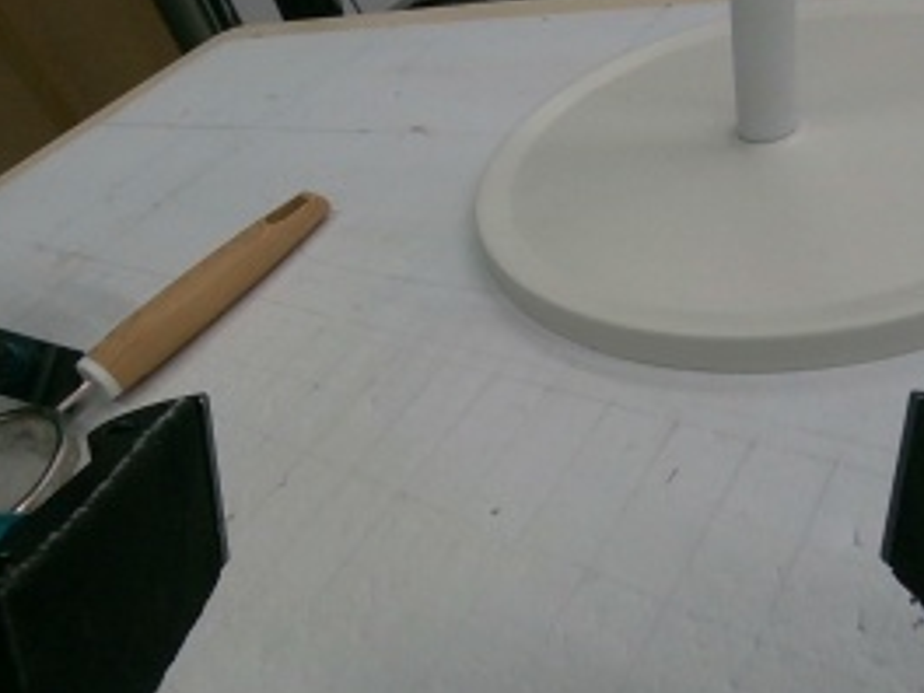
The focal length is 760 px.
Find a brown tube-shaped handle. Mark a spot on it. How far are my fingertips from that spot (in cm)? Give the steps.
Where the fingertips would meet: at (531, 442), depth ≈ 11.2 cm
Brown tube-shaped handle: at (159, 327), depth ≈ 28.1 cm
Ahead = object depth - fingertip depth = 28.1 - 11.2 = 16.9 cm
Right of the fingertips ≈ -12.4 cm
Down from the fingertips ≈ -3.3 cm
Distance = √(ahead² + right² + down²) = √(16.9² + (-12.4)² + (-3.3)²) = 21.2 cm
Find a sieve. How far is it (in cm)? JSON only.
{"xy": [1, 463], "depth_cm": 26.5}
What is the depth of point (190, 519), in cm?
8.4
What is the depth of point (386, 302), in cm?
27.3
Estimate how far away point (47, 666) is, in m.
0.06
